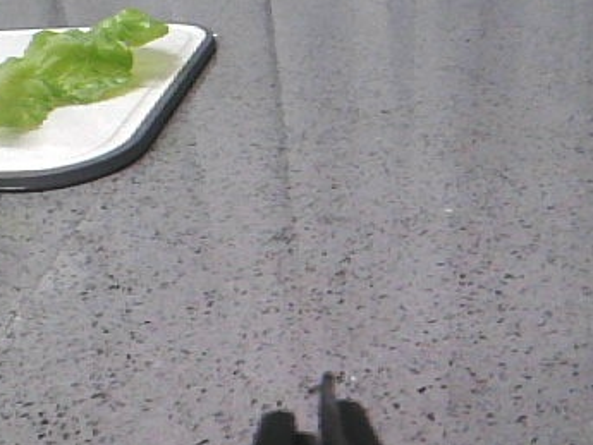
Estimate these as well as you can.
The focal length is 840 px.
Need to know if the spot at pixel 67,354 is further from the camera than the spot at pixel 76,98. no
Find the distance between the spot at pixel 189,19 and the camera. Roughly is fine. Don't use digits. sixty-two centimetres
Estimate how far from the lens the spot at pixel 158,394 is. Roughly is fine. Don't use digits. twenty-five centimetres
